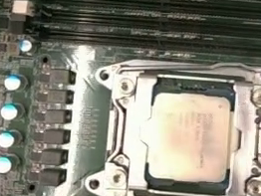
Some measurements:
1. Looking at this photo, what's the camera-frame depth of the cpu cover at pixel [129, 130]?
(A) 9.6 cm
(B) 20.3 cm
B
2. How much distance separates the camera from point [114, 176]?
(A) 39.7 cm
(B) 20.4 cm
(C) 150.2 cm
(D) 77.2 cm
B
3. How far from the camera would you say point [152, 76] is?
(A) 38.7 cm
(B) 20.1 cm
B
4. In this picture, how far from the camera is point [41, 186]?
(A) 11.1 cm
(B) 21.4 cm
B
